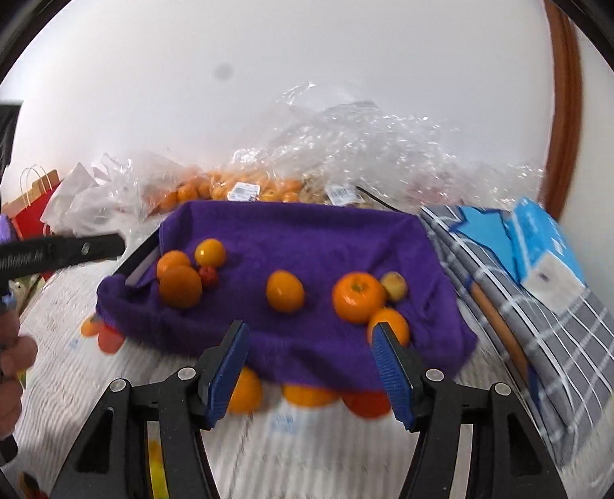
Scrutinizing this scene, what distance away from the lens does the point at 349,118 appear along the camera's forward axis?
1.259ft

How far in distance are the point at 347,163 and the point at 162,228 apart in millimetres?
293

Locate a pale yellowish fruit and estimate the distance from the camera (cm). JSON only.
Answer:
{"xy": [393, 285], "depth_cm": 20.8}

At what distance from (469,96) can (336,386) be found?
50.8 centimetres

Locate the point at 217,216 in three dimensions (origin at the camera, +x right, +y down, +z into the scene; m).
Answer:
(-0.126, -0.047, 0.330)

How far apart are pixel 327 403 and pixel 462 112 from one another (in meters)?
0.50

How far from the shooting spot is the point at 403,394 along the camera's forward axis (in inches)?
2.61

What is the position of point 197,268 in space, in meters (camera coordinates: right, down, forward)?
(-0.121, 0.019, 0.253)

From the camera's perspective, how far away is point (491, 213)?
0.958 feet

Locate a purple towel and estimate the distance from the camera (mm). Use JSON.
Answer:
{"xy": [306, 234], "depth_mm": 315}

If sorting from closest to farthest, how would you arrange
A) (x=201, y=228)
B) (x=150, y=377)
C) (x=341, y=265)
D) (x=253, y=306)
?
(x=150, y=377) < (x=253, y=306) < (x=341, y=265) < (x=201, y=228)

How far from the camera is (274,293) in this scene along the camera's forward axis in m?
0.20

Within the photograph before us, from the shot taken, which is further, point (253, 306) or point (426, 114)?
point (426, 114)

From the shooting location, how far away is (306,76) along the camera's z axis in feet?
1.19

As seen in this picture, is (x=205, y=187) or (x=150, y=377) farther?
(x=205, y=187)

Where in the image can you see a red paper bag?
[29,214]

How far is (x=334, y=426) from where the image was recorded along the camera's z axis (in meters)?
0.13

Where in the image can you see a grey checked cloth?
[546,310]

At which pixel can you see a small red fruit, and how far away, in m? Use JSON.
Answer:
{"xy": [208, 275], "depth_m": 0.229}

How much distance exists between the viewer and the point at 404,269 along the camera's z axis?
0.797 ft

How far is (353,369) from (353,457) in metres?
0.06

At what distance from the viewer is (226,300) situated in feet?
0.73
